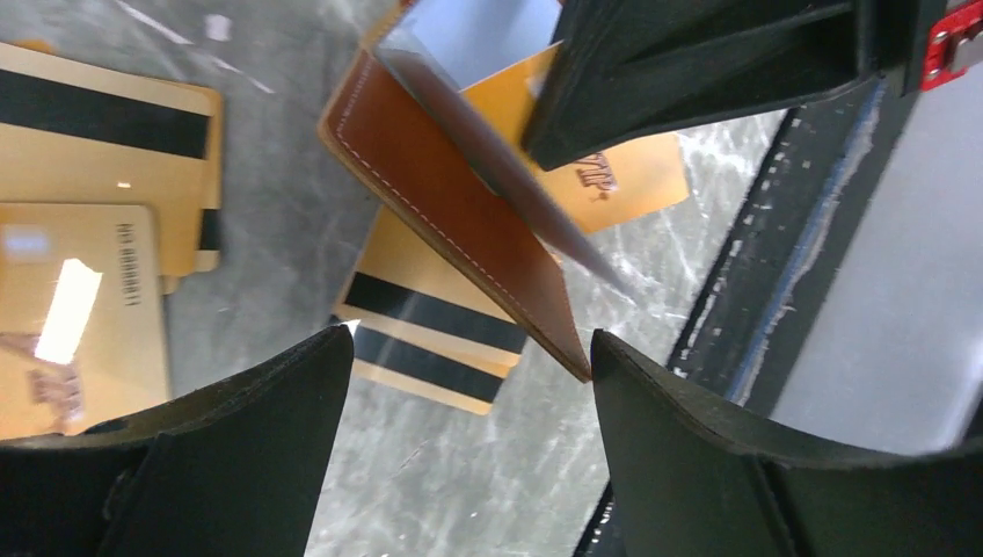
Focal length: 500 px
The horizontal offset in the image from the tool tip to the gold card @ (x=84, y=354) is 11.1 cm left.
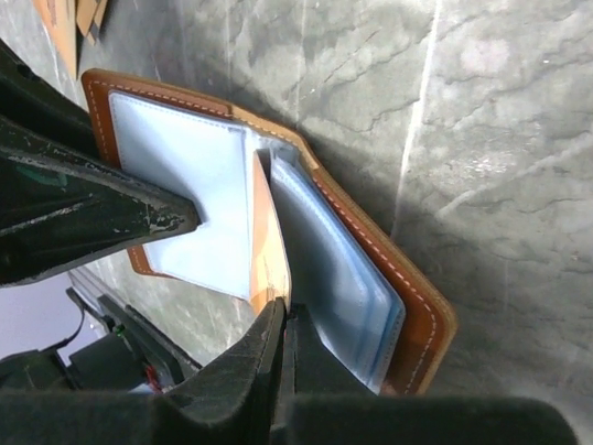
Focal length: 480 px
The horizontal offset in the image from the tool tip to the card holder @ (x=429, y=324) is 3.5 cm right.
